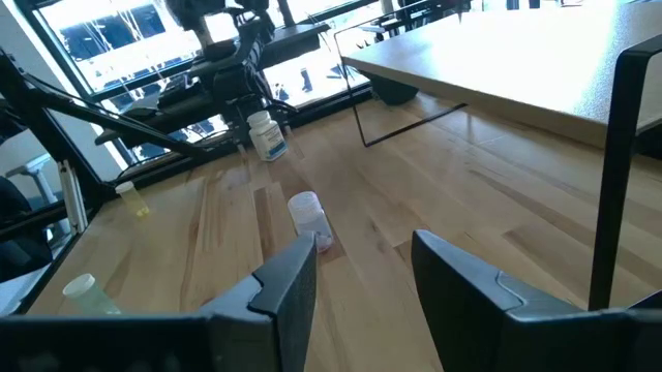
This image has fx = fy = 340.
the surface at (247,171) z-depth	24.1 in.
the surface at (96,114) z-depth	24.4 in.
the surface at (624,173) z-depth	5.8 in.
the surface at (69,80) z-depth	108.3 in.
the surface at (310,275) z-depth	3.5 in.
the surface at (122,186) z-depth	23.0 in.
